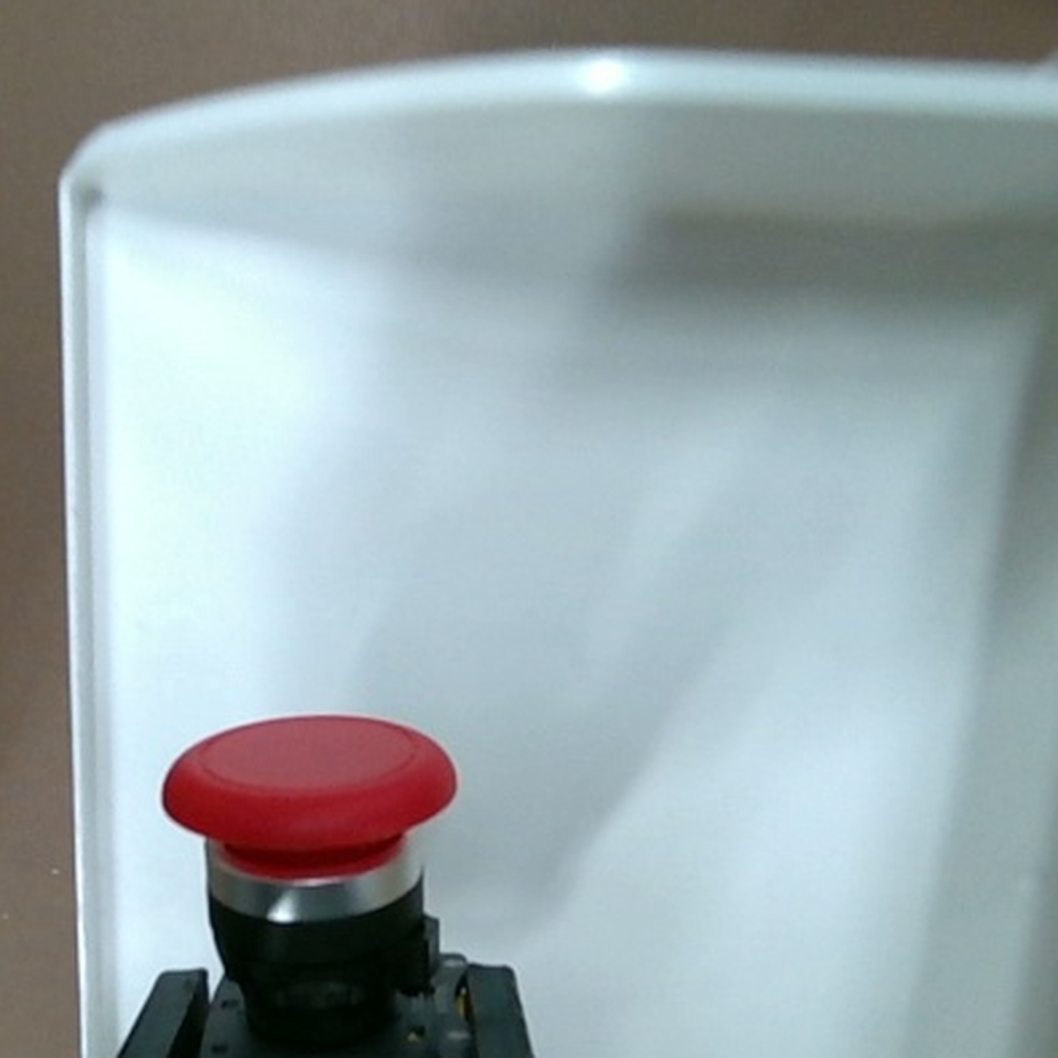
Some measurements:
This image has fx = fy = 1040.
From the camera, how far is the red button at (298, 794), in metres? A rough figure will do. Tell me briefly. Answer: The camera is separated from the red button at (298, 794) by 0.13 m.
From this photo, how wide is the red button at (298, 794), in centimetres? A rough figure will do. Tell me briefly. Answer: The breadth of the red button at (298, 794) is about 4 cm.
